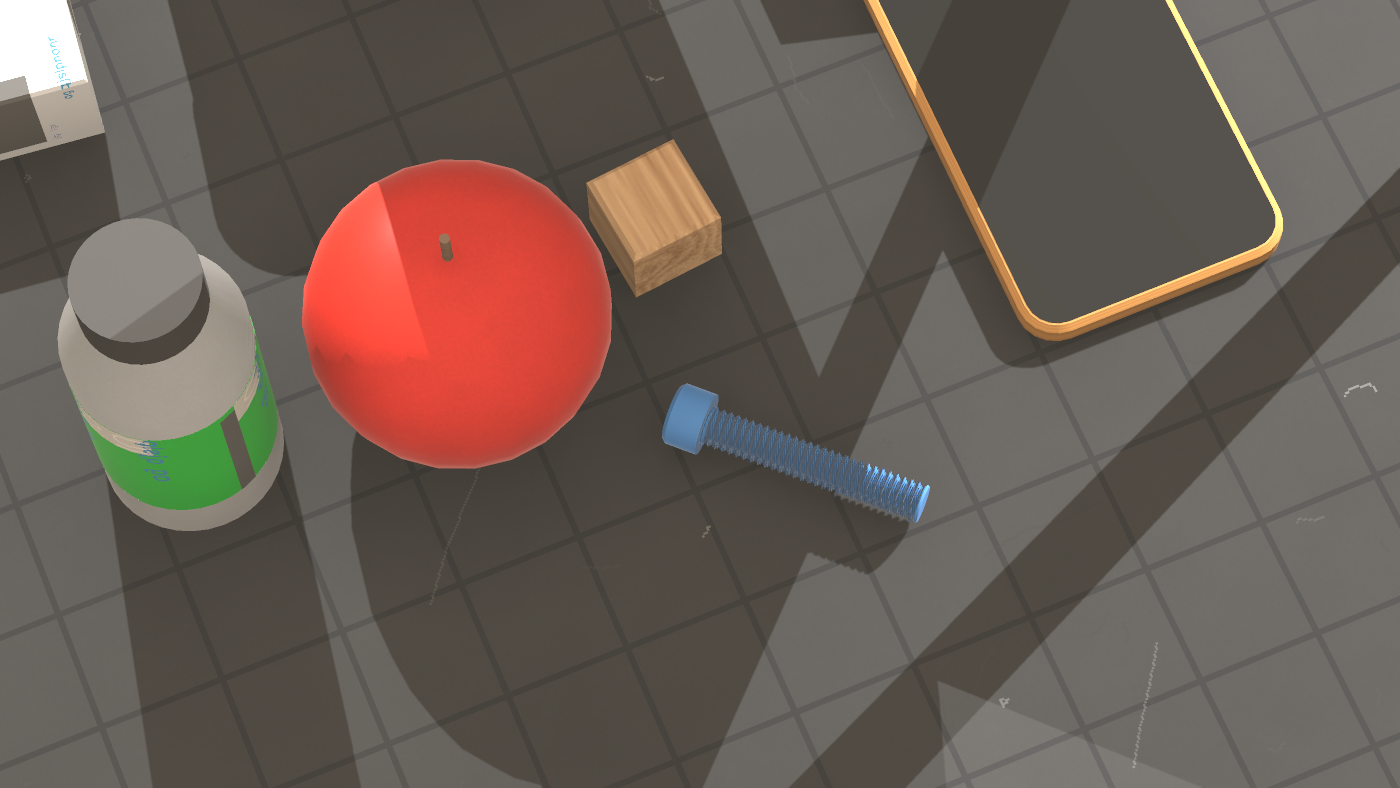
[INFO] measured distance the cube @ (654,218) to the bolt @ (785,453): 2.6 inches
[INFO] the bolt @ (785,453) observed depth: 39.2 inches
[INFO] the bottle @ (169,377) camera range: 36.5 inches
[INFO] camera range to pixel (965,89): 40.7 inches
